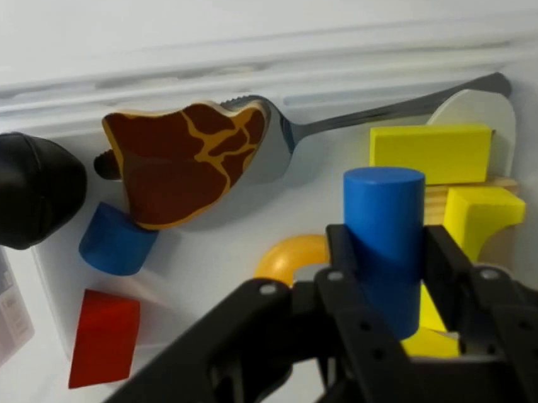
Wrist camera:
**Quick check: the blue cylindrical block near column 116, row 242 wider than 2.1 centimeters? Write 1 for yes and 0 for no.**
1

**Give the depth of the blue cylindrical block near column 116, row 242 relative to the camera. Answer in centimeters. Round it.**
26 centimeters

